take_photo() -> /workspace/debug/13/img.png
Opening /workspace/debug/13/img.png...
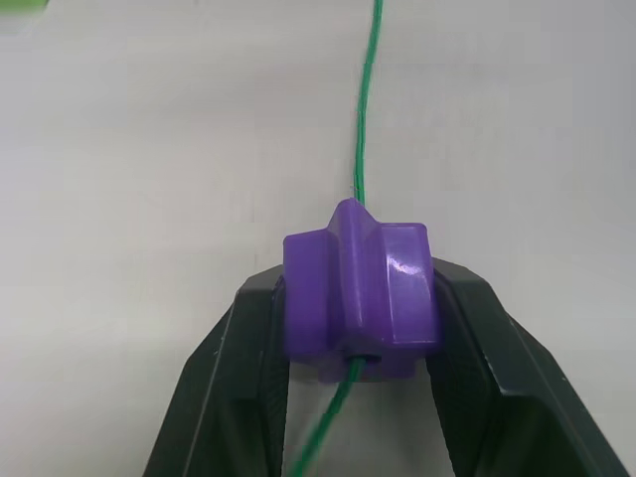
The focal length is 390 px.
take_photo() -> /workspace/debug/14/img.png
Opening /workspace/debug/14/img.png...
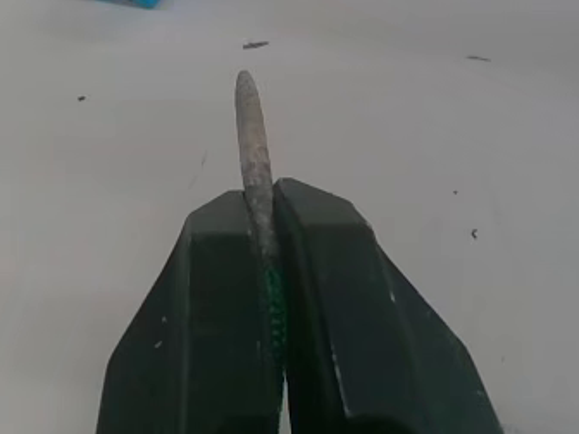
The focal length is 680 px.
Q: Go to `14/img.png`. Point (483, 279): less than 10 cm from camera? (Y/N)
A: N
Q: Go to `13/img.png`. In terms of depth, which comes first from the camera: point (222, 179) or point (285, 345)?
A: point (285, 345)
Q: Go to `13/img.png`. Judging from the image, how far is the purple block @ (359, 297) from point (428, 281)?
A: 1.6 cm
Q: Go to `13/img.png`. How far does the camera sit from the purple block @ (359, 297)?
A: 7.2 cm
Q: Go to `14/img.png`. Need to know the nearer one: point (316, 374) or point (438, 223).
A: point (316, 374)
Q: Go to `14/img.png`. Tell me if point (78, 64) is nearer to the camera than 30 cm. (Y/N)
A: Y
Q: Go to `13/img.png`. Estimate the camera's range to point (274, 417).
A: 6.7 cm
